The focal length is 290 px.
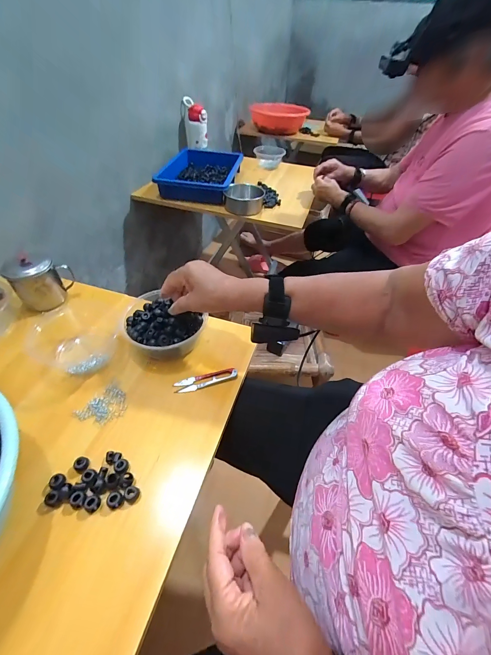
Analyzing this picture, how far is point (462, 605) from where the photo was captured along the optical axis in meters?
0.149

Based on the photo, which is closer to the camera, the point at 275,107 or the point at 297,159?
the point at 275,107

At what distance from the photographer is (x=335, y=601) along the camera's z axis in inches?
9.14

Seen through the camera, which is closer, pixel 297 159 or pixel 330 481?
pixel 330 481

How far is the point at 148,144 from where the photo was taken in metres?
1.199

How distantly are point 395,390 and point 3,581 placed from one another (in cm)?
43.2

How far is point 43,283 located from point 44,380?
19.8 cm

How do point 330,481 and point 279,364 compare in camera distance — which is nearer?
point 330,481

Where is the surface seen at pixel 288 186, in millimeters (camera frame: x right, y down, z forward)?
(201, -660, 1340)

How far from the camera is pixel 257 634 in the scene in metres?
0.215

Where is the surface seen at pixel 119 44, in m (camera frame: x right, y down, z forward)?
(-0.468, -1.051, 1.061)

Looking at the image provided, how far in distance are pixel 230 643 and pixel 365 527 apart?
0.455 feet

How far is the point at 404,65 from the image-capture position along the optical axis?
2.272ft

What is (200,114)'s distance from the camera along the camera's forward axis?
1074 millimetres

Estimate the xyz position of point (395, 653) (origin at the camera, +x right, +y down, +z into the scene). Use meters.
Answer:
(0.088, 0.191, 0.168)

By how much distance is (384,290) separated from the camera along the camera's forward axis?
352 mm

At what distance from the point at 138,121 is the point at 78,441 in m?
1.290

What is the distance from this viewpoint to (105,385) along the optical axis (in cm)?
44.6

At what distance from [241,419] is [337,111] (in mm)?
1958

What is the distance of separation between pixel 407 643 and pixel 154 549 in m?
0.287

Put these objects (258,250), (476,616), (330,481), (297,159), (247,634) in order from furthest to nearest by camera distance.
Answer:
(297,159), (258,250), (330,481), (247,634), (476,616)

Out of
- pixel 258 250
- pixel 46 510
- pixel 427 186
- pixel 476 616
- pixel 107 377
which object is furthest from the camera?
pixel 258 250

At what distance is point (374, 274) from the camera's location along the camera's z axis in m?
0.372
